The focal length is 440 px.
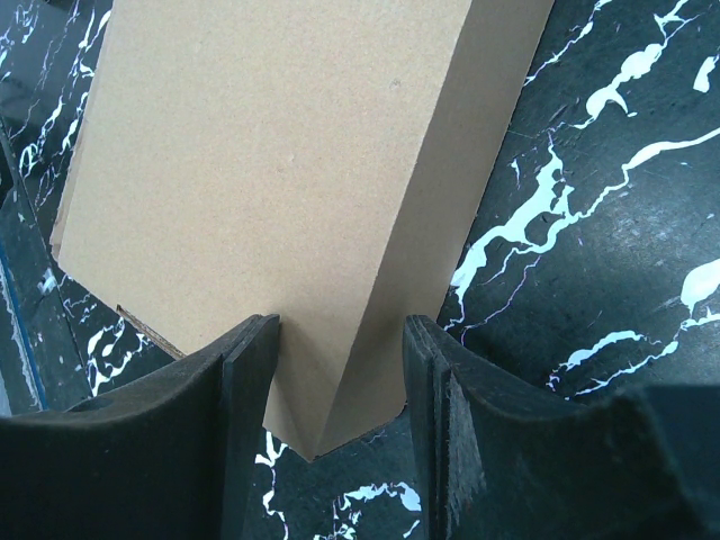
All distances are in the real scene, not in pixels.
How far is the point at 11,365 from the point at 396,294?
41.8 cm

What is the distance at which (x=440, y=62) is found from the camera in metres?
0.121

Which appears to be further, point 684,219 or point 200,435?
point 684,219

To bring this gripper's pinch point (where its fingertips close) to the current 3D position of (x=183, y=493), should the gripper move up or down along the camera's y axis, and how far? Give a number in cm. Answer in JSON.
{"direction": "down", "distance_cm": 1.9}

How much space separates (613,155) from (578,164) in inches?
0.44

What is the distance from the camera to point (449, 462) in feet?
0.310

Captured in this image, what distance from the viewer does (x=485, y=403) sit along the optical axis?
0.239 ft

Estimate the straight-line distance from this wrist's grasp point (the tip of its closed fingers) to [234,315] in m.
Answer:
0.039

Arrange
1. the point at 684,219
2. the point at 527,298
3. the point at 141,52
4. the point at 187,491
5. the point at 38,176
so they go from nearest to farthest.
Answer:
the point at 187,491, the point at 684,219, the point at 527,298, the point at 141,52, the point at 38,176

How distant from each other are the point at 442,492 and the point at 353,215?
78 millimetres

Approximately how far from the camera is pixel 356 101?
0.133 meters

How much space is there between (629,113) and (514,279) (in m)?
0.069

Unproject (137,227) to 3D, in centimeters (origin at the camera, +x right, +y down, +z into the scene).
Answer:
(-9.6, -2.0, 19.0)

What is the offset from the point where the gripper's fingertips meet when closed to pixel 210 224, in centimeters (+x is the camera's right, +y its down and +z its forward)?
(-4.8, -3.5, 1.5)

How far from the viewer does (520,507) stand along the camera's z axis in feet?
0.203

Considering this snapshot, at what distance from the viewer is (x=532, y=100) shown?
6.60 inches

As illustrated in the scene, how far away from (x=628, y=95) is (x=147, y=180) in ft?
0.614

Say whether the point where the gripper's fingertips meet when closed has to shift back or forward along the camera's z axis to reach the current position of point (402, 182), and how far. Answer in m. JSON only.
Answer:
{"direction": "back", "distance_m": 0.024}

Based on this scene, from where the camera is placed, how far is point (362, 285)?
13.1cm

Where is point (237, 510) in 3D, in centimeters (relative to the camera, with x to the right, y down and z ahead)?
(-3.0, 5.7, 10.7)

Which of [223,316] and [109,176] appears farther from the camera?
[109,176]

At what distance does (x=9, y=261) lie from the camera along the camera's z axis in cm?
41.0

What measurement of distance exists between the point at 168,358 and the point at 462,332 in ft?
0.627

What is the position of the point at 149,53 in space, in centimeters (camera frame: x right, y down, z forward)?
(-9.2, -9.6, 19.0)

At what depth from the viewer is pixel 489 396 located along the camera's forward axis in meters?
0.077

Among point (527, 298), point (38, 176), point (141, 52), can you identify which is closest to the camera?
point (527, 298)

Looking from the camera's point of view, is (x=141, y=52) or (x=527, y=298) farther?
(x=141, y=52)
